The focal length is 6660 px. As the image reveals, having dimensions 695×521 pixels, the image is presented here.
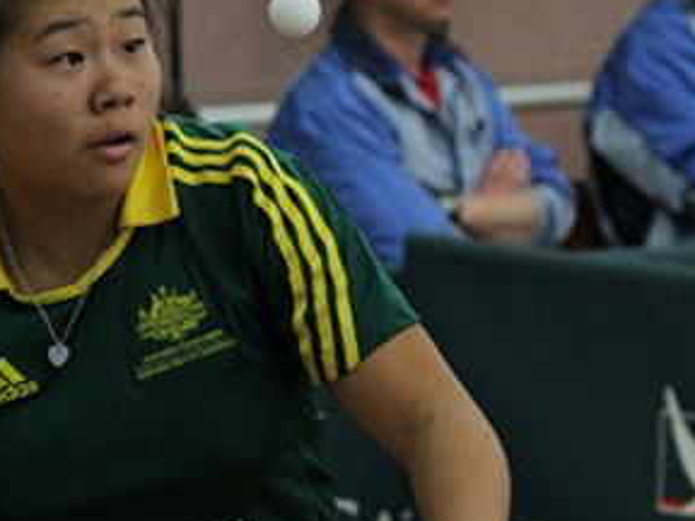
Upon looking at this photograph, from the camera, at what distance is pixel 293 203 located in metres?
6.62

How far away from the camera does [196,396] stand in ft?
21.5

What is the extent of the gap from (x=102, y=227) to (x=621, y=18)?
38.3 ft

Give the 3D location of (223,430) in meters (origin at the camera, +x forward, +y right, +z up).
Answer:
(6.59, -0.12, -0.17)

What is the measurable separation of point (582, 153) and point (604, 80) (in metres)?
2.43

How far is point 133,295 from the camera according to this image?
260 inches

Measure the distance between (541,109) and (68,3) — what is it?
11.3 m

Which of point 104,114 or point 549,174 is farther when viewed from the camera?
point 549,174

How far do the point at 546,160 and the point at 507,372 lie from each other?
2673mm

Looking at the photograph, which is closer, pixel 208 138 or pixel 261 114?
pixel 208 138

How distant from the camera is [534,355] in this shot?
479 inches

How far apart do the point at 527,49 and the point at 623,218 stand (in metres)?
2.81

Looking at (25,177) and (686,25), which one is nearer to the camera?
(25,177)

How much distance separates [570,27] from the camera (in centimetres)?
1823

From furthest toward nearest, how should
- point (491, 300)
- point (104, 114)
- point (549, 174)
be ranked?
point (549, 174) → point (491, 300) → point (104, 114)

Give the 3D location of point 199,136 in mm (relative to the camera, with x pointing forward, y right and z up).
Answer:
(6817, -152, 127)

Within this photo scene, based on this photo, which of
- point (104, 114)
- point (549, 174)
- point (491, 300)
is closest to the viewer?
point (104, 114)

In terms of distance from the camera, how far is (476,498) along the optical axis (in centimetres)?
655

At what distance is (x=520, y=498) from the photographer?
1228 cm

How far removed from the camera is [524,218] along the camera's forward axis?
14285 mm

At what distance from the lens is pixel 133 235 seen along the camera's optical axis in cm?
667

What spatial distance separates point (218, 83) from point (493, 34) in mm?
1004

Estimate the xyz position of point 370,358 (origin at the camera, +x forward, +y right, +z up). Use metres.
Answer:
(6.64, 0.02, -0.10)
